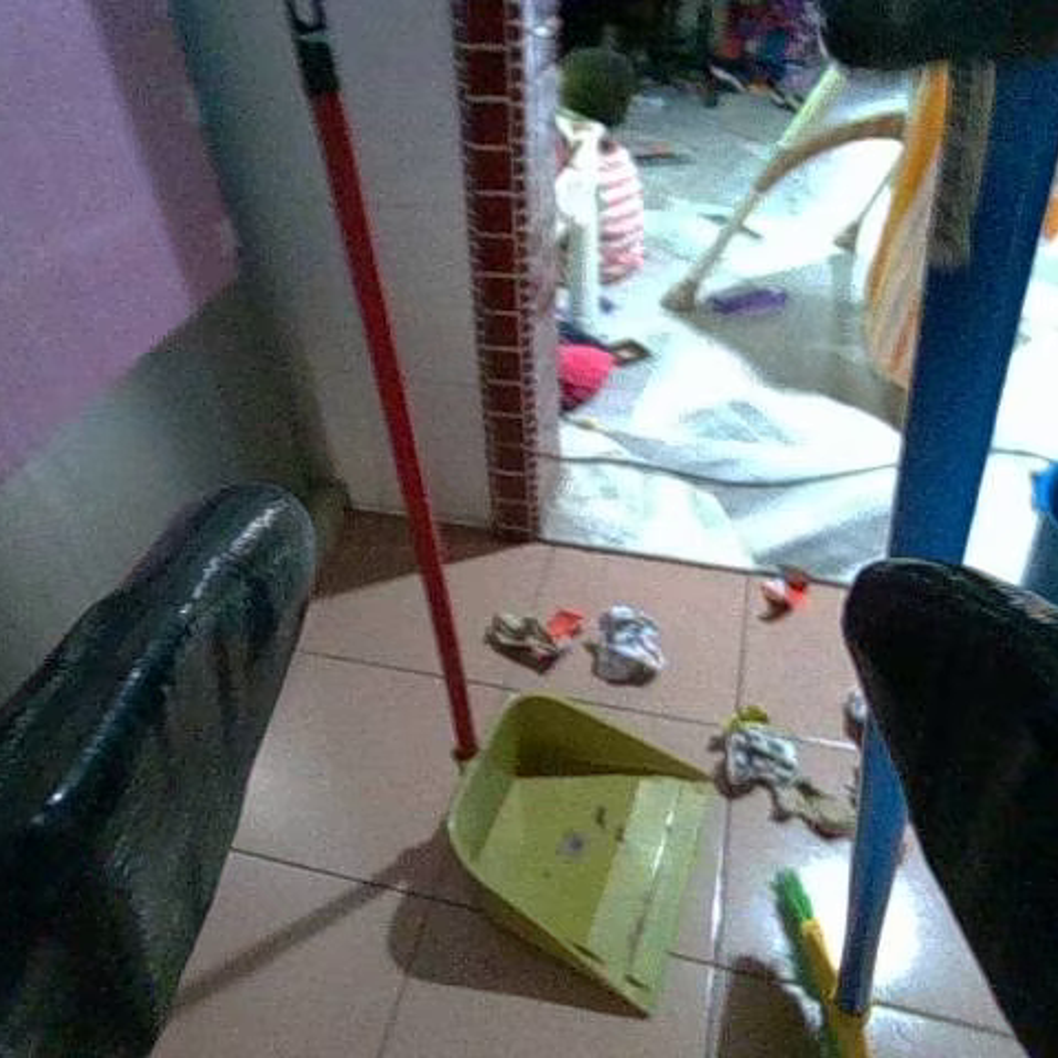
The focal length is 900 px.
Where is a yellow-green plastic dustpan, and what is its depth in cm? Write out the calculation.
Location: (589, 838)
Edges: (461, 778), (682, 898)
Size in pixels = sqrt((682 - 461)^2 + (898 - 778)^2) = 251 px
True size ≈ 26.5 cm
Depth = focal length * true size / size in pixels = 900 * 26.5 / 251 = 95.0 cm
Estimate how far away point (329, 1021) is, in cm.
86.9
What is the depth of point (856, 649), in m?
0.105
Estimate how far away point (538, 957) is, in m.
0.904
